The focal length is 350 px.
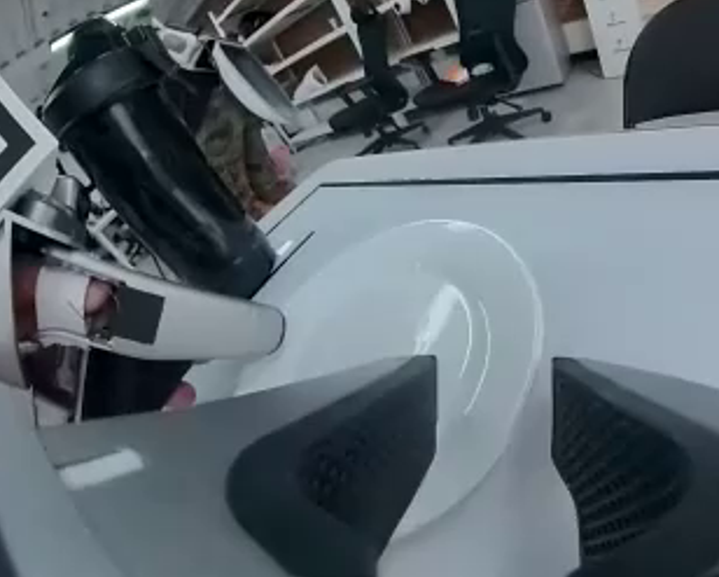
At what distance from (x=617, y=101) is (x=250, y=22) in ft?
12.399

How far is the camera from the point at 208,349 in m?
0.159

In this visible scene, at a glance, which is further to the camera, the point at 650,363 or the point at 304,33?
the point at 304,33

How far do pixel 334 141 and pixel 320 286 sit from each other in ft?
12.572

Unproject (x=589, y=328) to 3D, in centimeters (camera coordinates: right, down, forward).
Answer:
(7.9, 1.9, 11.1)

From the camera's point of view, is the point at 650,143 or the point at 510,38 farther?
the point at 510,38

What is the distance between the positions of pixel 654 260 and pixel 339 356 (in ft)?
0.491

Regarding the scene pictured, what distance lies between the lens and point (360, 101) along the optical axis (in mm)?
2390

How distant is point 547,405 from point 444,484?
0.137 ft

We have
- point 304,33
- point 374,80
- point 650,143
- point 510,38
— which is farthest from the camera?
point 304,33

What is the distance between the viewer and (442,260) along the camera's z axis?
0.178 metres

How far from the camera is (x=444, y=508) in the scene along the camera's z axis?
0.356 ft

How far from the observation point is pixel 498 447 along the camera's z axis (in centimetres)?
10.8

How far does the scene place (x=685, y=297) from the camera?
0.295 ft

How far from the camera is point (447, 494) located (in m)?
0.111

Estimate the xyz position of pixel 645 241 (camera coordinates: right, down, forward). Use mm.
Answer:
(113, -13, 112)

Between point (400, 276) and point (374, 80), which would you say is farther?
point (374, 80)

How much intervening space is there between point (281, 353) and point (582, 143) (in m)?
0.215

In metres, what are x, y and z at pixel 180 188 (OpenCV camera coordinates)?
(-0.121, -0.059, 0.236)

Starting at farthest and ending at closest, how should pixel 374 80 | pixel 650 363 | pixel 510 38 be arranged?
pixel 374 80 → pixel 510 38 → pixel 650 363

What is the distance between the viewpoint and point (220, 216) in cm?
25.8

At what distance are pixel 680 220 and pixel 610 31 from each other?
7.721 feet

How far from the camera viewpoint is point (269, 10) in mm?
3444
